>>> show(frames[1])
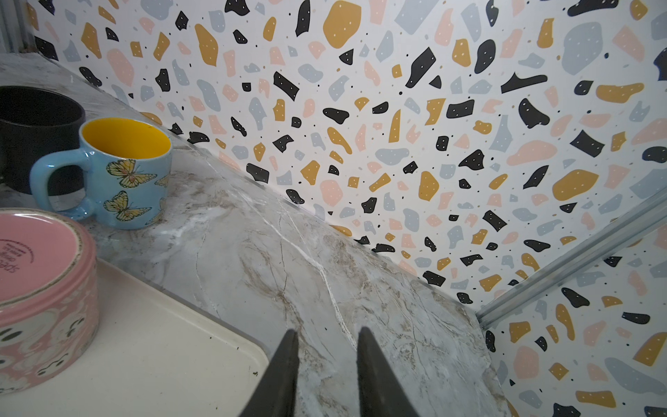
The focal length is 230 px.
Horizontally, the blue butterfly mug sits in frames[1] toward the left.
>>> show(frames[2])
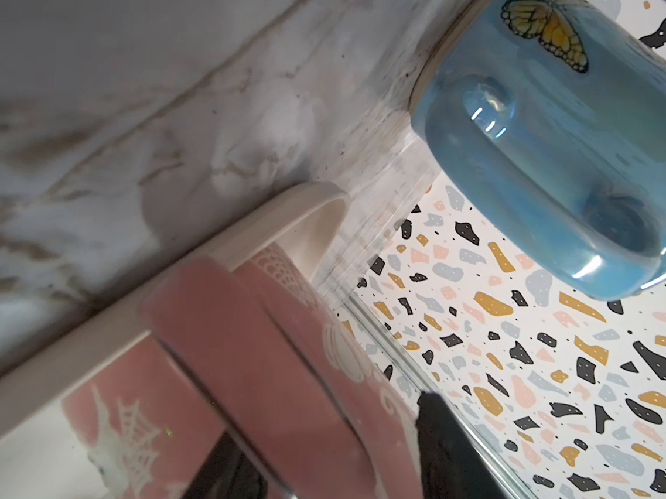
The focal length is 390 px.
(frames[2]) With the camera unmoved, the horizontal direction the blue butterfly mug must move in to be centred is left.
